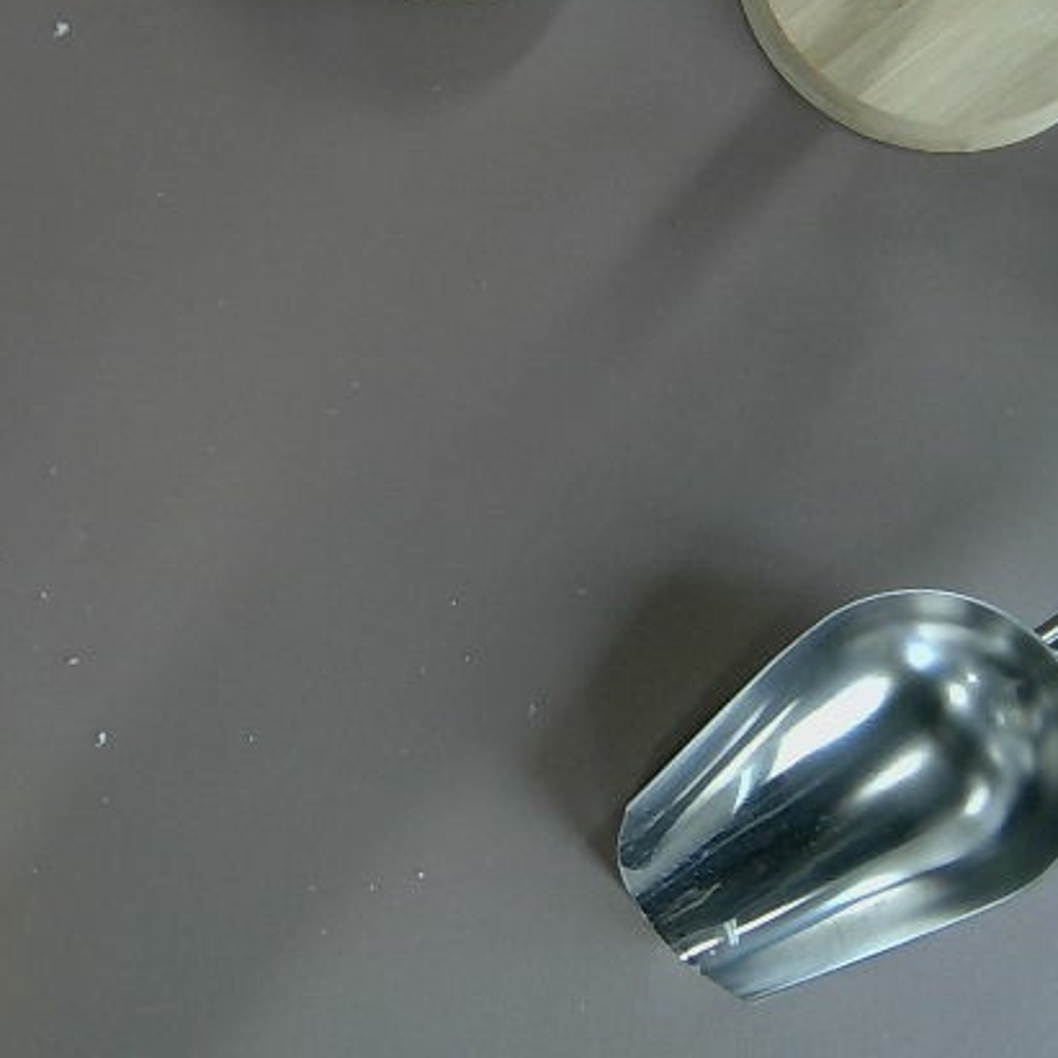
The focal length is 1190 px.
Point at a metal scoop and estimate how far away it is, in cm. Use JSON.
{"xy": [897, 773], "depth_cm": 37.7}
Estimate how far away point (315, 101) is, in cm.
43.6
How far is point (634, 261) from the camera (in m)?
0.428
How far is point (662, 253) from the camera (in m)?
0.429
